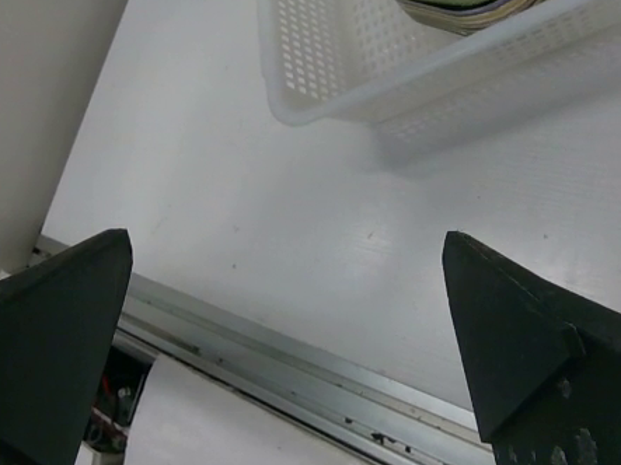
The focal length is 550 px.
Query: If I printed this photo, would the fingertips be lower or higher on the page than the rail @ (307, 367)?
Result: In the photo, the fingertips appear higher than the rail @ (307, 367).
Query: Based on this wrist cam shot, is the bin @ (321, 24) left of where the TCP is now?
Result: No.
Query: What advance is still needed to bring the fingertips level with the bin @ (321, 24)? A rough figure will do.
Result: Looks like 39 centimetres.
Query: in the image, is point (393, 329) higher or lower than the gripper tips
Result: In the image, point (393, 329) appears lower than the gripper tips.
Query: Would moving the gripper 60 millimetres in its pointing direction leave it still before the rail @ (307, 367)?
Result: Yes.
